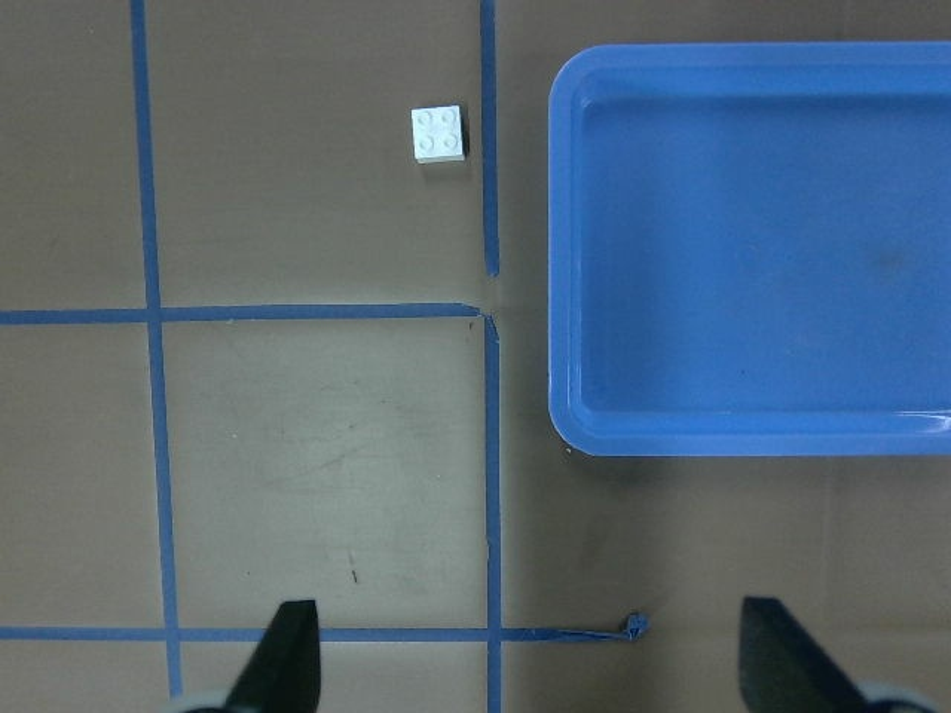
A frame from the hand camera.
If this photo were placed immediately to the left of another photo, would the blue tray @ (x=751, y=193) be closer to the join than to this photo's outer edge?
yes

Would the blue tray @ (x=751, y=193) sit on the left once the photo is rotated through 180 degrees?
yes

